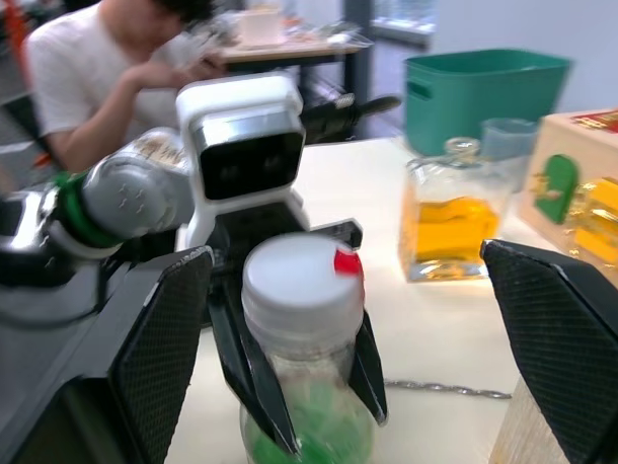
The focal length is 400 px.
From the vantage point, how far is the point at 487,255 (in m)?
0.10

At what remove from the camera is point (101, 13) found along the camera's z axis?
0.87m

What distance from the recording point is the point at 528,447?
0.648ft

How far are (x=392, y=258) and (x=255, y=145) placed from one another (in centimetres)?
31.5

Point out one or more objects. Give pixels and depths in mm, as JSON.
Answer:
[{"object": "cap", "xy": [302, 282], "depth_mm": 122}, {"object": "long spoon", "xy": [463, 391], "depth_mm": 292}, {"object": "person", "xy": [119, 59], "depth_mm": 893}]

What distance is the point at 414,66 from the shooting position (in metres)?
0.62

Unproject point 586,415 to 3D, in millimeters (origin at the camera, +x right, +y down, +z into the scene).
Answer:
(46, 31, 65)

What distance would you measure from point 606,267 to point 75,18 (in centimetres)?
107.2

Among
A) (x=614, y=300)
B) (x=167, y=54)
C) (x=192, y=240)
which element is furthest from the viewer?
(x=167, y=54)

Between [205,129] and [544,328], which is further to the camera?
[205,129]

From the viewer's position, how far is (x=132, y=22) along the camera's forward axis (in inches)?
34.05

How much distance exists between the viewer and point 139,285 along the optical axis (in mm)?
73

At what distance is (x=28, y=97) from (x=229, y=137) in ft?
3.37

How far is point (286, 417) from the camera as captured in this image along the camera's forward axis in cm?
12.4

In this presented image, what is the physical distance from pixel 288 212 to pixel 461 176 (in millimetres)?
235

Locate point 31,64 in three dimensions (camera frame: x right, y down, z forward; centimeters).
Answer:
(-60.3, -36.5, 84.9)

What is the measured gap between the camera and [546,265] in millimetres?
76

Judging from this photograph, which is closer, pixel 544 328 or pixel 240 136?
pixel 544 328
